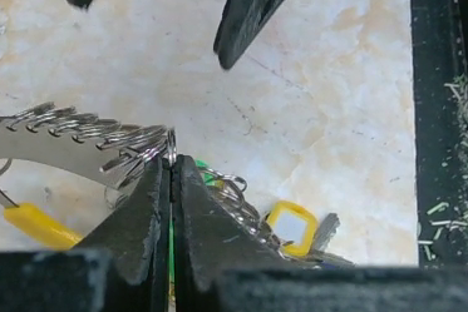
Query: Suppose a caption reads 'the yellow-tagged key seen at column 291, row 221 appears on the right side of the yellow handle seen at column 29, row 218'. Is the caption in error?
Result: No.
Query: To push the yellow handle off the farther of the photo's left and right edges, which side of it do I poke, left or right?
Result: Left.
